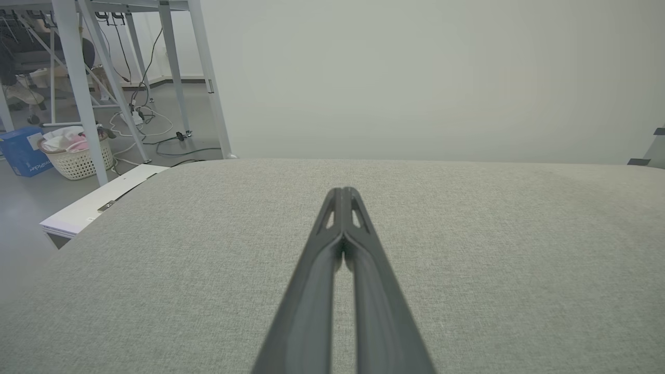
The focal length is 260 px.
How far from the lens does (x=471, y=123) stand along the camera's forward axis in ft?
2.115

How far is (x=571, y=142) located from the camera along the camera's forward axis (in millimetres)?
648

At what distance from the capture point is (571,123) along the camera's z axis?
2.044 ft

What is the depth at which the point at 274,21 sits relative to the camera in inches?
22.21

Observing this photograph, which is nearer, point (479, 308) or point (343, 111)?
point (479, 308)

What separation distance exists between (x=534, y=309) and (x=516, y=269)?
42 millimetres

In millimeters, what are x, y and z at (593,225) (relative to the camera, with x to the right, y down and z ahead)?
(328, 60, 305)

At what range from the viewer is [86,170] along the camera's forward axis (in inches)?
44.43

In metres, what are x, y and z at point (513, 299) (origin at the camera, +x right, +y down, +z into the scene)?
(0.164, 0.110, 0.223)

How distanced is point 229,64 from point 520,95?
2.342 ft

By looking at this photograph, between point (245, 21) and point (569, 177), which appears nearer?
point (569, 177)

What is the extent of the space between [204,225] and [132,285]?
94mm

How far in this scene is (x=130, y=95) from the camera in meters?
2.101

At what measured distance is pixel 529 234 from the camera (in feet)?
0.951

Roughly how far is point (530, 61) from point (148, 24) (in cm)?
300.8

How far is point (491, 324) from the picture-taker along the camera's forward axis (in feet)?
0.675

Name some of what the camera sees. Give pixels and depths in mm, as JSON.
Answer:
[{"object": "laundry basket", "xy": [76, 157], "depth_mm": 1073}]
